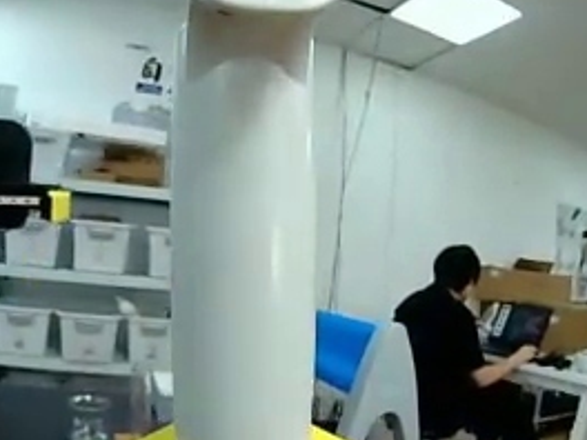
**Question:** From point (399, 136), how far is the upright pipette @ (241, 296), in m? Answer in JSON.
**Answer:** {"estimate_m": 3.41}

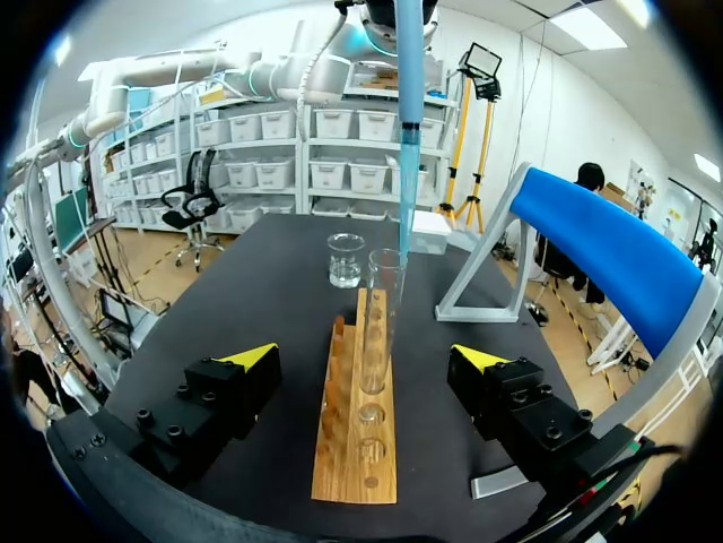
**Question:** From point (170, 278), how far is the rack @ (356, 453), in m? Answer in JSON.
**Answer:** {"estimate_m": 2.16}

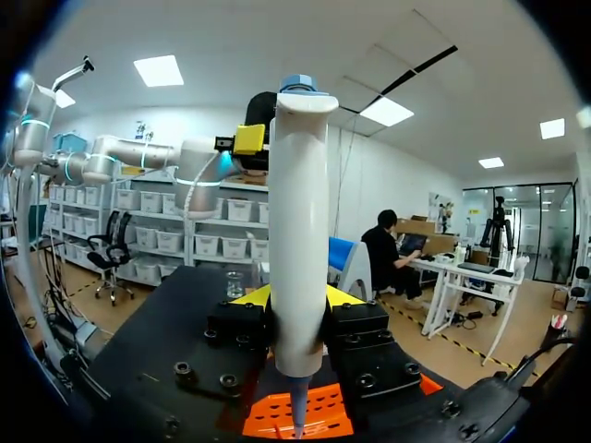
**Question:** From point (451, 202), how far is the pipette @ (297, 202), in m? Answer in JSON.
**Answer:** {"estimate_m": 5.69}

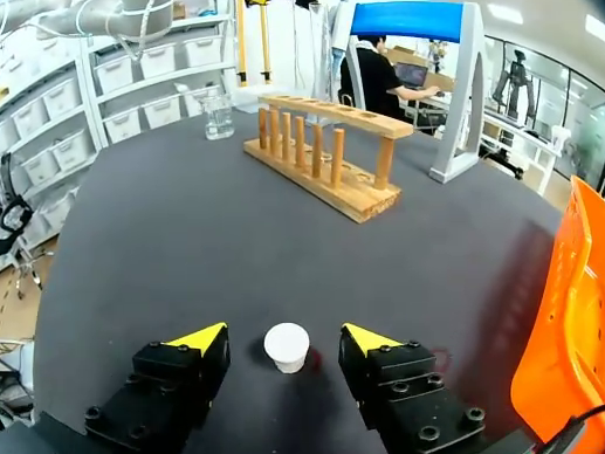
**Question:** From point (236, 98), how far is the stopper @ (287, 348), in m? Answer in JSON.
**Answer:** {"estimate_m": 0.73}

